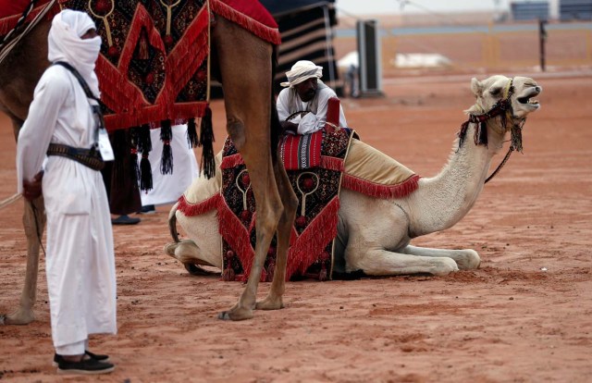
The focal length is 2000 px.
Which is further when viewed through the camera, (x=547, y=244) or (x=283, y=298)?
(x=547, y=244)

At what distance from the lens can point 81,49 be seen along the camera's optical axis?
10047mm

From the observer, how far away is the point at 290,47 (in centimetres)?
5104

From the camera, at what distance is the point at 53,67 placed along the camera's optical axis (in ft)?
33.0

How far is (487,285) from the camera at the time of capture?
13.8m

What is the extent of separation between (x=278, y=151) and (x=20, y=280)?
2587mm

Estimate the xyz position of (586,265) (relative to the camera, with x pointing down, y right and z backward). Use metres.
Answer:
(0.56, 2.21, -15.14)

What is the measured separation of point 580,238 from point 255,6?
219 inches

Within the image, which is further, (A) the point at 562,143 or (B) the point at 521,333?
(A) the point at 562,143

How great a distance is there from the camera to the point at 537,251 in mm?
16618

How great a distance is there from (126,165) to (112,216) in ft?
28.5

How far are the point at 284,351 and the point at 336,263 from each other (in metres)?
4.27

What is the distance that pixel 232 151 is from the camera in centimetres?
1487

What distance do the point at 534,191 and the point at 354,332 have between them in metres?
13.0

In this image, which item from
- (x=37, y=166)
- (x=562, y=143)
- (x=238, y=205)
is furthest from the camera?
(x=562, y=143)

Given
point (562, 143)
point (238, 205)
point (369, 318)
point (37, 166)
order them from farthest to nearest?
point (562, 143) → point (238, 205) → point (369, 318) → point (37, 166)

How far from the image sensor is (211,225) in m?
15.0

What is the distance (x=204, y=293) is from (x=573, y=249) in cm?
387

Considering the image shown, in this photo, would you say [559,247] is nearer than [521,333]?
No

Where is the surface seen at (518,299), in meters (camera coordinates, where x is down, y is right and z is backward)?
(0.70, 1.44, -12.91)

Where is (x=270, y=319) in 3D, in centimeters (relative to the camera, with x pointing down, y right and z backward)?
(79, -16, -1228)

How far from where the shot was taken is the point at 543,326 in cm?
1150

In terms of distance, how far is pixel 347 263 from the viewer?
1472 cm
